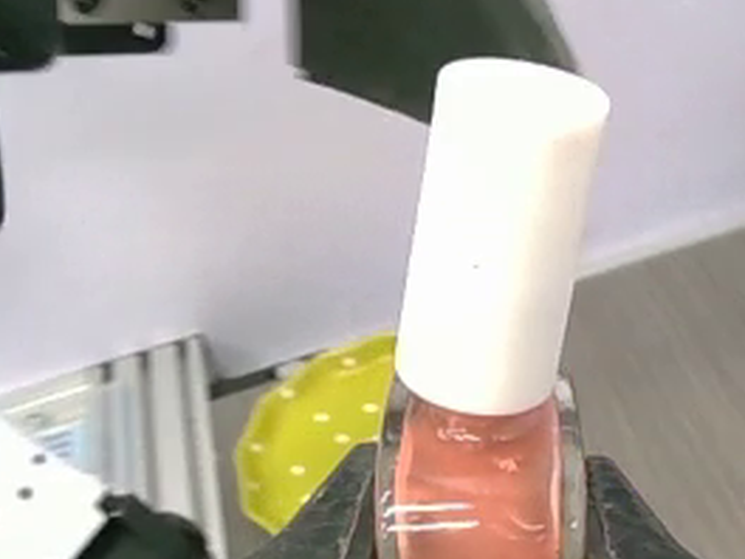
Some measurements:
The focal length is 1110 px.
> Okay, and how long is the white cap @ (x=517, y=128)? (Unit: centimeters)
3.3 cm
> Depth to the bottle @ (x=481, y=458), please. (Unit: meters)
0.106 m
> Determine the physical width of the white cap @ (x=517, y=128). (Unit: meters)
0.015 m
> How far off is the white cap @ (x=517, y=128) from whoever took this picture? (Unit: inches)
3.7 in
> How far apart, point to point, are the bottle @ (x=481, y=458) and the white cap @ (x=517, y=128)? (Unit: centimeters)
3.2 cm
